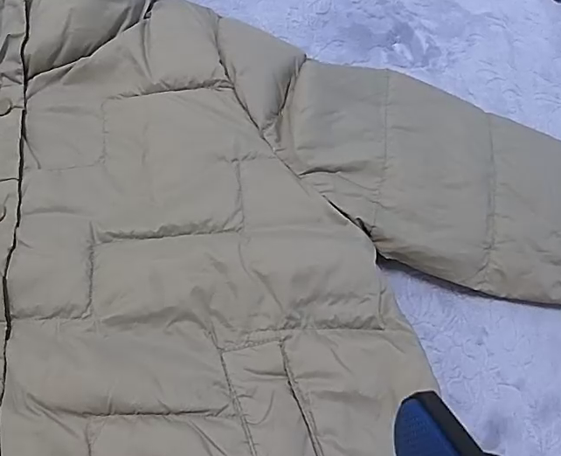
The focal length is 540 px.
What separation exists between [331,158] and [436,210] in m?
0.084

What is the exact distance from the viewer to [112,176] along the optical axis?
0.365 m

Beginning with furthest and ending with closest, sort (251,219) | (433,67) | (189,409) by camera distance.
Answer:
1. (433,67)
2. (251,219)
3. (189,409)

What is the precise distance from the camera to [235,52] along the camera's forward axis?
1.359ft

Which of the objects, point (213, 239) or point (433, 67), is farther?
point (433, 67)

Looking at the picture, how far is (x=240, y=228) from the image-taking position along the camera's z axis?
0.348 meters

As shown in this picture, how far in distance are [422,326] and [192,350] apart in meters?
0.165

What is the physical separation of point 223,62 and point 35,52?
0.153 m

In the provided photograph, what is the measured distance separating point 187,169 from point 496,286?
0.241 metres

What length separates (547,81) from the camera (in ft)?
1.613

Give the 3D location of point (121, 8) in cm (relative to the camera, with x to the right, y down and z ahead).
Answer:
(-12.3, -18.1, 40.0)

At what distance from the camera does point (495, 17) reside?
0.524m

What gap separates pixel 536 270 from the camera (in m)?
0.384

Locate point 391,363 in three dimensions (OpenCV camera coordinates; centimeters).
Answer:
(7.2, 8.3, 32.6)

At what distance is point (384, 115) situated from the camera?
40.6cm

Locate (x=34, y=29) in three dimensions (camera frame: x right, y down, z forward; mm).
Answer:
(-195, -167, 389)

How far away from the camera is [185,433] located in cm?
28.4

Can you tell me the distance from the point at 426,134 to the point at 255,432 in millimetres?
255

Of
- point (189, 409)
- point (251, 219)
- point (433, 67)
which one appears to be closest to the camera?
point (189, 409)

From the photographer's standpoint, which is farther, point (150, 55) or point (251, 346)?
point (150, 55)

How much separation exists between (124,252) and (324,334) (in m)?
0.137

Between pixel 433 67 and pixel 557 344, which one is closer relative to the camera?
pixel 557 344

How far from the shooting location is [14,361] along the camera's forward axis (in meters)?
0.292
